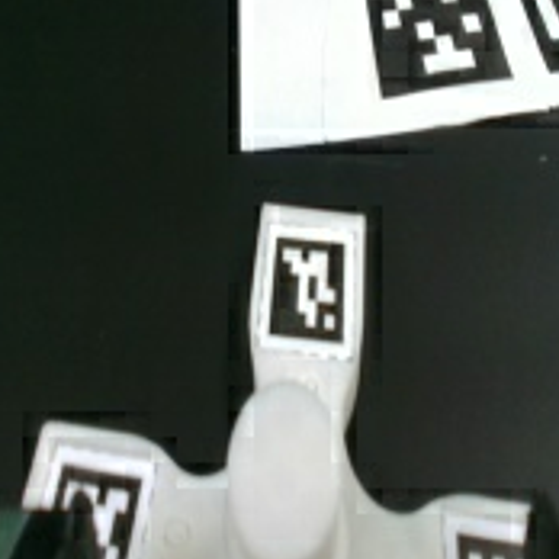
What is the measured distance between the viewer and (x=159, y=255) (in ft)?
0.53

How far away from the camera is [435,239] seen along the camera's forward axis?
159 millimetres

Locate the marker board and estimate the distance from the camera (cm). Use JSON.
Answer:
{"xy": [451, 20], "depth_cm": 20.1}

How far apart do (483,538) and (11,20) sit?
211 millimetres

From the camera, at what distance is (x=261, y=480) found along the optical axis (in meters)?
0.09

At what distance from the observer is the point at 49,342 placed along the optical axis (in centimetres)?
15.2

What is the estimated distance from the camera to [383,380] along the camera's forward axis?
0.462 feet

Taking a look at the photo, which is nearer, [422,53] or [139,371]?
[139,371]

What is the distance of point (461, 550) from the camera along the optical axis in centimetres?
10.9

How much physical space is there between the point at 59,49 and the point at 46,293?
0.246 ft

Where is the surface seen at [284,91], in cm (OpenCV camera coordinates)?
(0.2, -4.0, 19.0)

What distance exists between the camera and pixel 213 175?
175 millimetres

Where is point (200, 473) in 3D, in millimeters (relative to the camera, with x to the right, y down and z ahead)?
(-21, 29, 133)

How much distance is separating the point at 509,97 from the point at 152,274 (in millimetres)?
130

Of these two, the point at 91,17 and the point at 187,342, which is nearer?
the point at 187,342

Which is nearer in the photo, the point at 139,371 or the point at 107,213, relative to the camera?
the point at 139,371

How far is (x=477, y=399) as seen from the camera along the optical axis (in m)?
0.14

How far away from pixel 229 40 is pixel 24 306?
0.10m
